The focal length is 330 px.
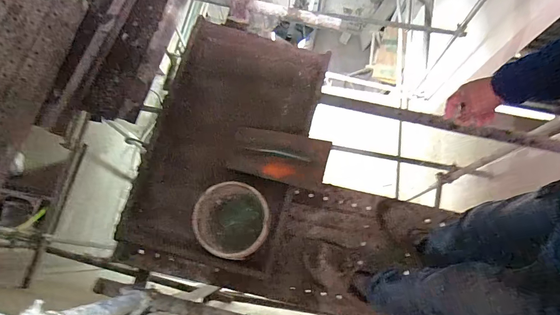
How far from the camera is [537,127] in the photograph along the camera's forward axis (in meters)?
1.094

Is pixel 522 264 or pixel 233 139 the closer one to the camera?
pixel 522 264

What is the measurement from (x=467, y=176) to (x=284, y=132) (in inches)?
79.54

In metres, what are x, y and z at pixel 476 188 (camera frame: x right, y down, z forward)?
(1.505, 0.238, 2.541)

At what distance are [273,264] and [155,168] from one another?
495 mm

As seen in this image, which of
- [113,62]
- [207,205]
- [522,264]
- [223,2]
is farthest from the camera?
[223,2]

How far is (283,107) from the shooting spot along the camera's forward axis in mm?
1171

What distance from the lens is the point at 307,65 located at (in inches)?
45.94

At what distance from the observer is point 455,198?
2.614 metres

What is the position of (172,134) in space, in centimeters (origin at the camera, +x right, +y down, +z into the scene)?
(-36.4, -7.7, 112.7)

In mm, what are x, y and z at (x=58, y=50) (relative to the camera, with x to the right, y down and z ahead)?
(-730, -352, 1096)

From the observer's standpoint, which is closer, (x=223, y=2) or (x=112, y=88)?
(x=112, y=88)

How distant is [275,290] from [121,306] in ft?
1.500

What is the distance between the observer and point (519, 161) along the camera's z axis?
2.364 m

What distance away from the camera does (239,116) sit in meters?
1.171

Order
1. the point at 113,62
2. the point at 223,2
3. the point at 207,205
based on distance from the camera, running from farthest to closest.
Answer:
the point at 223,2 → the point at 113,62 → the point at 207,205

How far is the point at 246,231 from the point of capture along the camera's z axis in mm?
969

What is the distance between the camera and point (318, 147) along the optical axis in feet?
3.329

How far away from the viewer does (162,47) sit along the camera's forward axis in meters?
1.207

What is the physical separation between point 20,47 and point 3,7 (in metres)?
0.153

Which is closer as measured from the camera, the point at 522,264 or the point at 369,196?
the point at 522,264

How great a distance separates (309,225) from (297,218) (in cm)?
4.4

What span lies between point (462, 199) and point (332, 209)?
6.382ft
